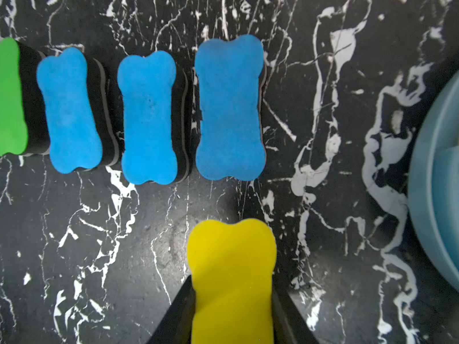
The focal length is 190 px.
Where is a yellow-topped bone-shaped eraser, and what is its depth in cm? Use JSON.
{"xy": [231, 252], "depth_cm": 8.7}
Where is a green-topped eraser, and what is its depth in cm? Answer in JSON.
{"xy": [15, 133], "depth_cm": 13.0}
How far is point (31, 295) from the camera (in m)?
0.160
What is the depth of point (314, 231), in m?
0.120
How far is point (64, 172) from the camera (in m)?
0.127
